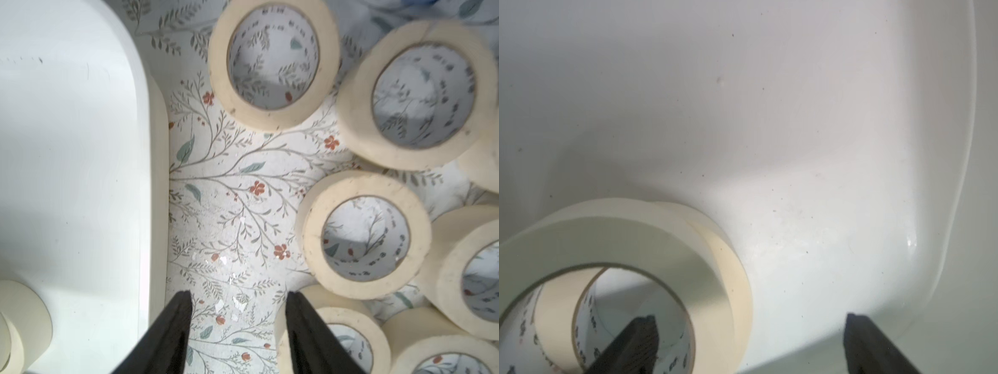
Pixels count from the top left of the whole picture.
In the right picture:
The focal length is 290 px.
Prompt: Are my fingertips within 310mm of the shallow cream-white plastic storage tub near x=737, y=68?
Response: yes

